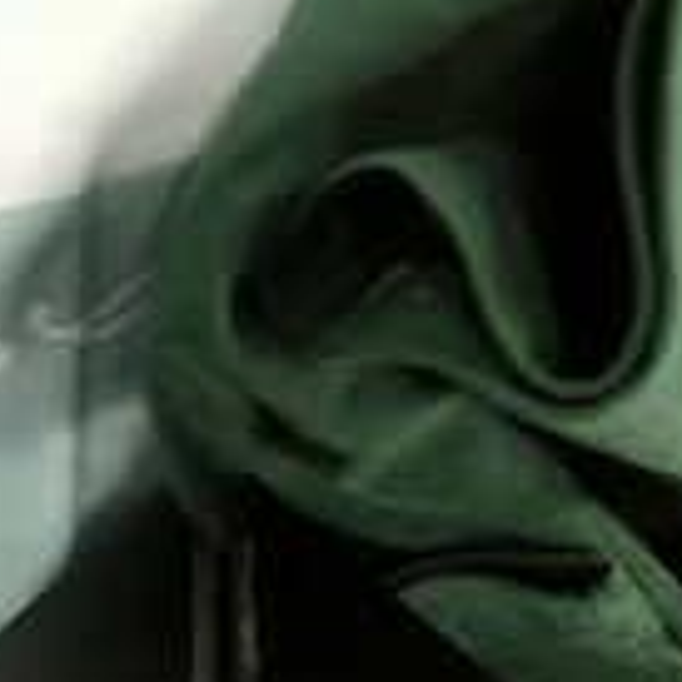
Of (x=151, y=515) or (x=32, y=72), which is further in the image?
(x=151, y=515)

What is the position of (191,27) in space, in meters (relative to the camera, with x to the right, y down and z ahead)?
(-0.017, -0.036, 0.138)

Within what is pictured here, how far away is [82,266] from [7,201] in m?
0.016

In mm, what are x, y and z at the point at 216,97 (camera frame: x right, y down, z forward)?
(-15, -30, 147)

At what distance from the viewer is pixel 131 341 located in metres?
0.159

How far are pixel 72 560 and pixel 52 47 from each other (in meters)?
0.082

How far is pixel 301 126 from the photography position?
0.153 meters

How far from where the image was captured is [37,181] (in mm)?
133

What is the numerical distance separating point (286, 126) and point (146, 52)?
23 mm

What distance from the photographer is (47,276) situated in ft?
0.465

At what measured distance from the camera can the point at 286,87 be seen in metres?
0.150

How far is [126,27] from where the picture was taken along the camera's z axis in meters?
0.131

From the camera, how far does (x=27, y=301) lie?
0.465ft

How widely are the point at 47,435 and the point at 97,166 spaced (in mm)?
39

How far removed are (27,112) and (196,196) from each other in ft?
0.096

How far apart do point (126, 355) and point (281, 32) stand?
0.047m

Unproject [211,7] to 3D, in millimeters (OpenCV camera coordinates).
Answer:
(-15, -39, 138)

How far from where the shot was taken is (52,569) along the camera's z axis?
0.173m

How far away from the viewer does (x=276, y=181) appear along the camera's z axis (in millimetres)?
152
